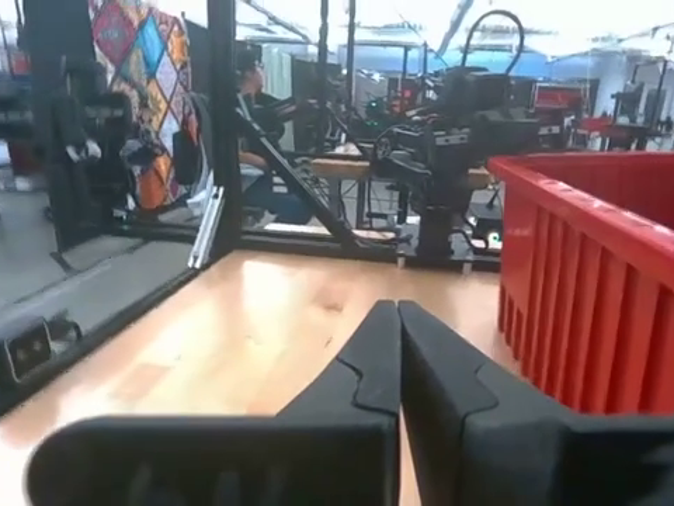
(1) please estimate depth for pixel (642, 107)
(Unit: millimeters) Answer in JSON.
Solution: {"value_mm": 4721}
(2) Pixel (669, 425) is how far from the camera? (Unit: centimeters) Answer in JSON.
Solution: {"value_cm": 3}
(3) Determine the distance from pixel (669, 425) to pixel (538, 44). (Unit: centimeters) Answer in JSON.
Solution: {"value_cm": 568}
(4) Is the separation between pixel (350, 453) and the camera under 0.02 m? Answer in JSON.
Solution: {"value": false}
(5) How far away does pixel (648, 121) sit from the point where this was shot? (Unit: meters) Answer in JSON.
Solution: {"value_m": 4.73}
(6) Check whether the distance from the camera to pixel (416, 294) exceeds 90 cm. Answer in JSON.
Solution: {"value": false}
